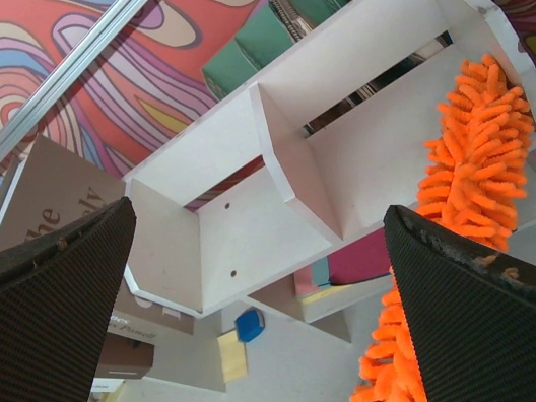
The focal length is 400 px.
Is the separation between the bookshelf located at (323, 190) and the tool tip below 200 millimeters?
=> nope
